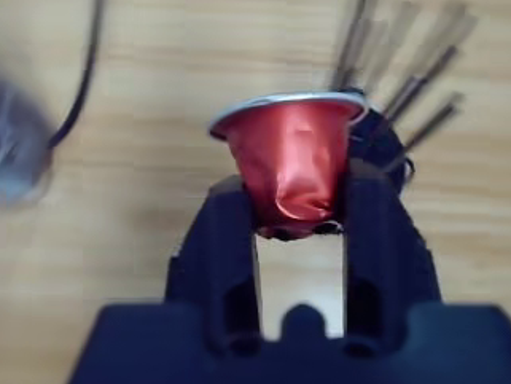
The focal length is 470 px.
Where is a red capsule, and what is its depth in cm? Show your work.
Position in the image: (288, 139)
Edge pixels: (288, 94), (288, 235)
Size in pixels = 235 - 94 = 141 px
Actual size ≈ 3.1 cm
Distance = focal length × actual size / size in pixels = 470 × 3.1 / 141 = 10.3 cm
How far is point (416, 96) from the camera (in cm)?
40.0
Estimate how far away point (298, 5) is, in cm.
40.3
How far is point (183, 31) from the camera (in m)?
0.39
